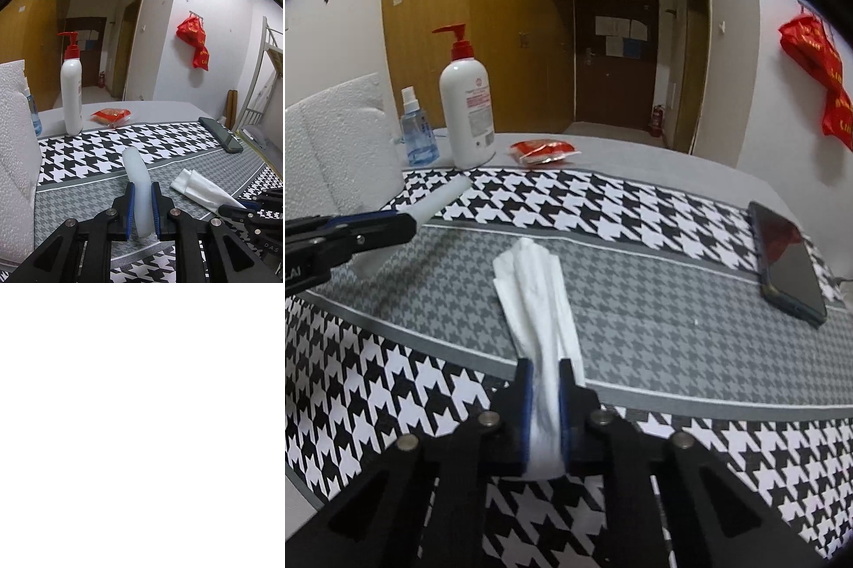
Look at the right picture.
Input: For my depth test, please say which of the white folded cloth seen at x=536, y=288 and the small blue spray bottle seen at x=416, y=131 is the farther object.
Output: The small blue spray bottle.
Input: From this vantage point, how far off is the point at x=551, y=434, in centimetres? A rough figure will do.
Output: 9cm.
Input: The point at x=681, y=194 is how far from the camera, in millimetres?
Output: 269mm.
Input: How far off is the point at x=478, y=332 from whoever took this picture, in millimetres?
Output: 144mm.
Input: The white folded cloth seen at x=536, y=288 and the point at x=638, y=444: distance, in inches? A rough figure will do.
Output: 4in.
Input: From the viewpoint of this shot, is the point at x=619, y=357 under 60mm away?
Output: No.
